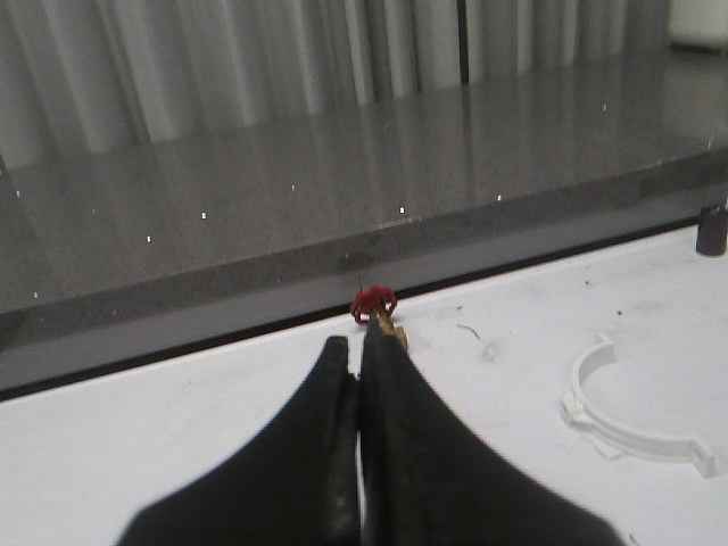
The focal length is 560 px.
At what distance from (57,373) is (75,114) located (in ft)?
2.16

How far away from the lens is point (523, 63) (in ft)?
4.03

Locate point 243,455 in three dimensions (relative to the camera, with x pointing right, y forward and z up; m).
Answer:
(-0.015, 0.072, -0.026)

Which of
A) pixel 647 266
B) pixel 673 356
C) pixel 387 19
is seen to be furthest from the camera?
pixel 387 19

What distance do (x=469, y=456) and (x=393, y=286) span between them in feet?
1.87

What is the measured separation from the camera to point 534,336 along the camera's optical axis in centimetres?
55.3

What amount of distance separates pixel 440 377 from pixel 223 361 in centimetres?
23.1

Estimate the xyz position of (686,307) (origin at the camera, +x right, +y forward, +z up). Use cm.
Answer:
(32.2, 56.3, -6.0)

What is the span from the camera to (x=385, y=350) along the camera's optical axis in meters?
0.11

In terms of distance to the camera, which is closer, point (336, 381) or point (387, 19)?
point (336, 381)

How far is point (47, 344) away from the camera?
0.57 metres

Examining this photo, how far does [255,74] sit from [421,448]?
3.717ft

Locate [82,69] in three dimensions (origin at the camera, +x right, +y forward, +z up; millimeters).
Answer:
(-522, 1040, 329)

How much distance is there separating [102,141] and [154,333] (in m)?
0.65

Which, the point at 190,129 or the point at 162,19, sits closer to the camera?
the point at 162,19

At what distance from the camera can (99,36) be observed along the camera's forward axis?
1.05 metres

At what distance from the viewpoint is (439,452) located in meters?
0.07

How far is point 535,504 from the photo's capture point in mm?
61

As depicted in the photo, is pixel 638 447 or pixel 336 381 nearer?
pixel 336 381

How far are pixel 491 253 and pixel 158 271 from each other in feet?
1.23

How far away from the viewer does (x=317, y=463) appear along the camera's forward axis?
0.07 metres

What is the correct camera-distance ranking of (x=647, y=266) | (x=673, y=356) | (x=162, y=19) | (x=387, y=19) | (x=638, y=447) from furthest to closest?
(x=387, y=19)
(x=162, y=19)
(x=647, y=266)
(x=673, y=356)
(x=638, y=447)

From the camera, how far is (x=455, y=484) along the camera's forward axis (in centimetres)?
6.5
